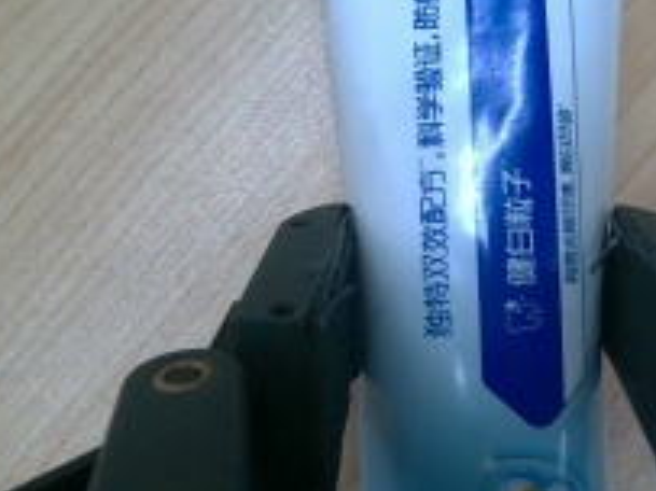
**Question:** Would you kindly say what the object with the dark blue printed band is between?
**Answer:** It is between the two dark jaws of the gripper.

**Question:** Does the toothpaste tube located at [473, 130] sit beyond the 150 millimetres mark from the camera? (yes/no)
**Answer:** No.

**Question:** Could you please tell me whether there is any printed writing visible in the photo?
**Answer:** Yes, there is printed writing visible.

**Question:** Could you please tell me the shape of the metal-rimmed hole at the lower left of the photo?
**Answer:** Round, like a ring

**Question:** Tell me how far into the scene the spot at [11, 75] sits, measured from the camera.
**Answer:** 127 millimetres or so.

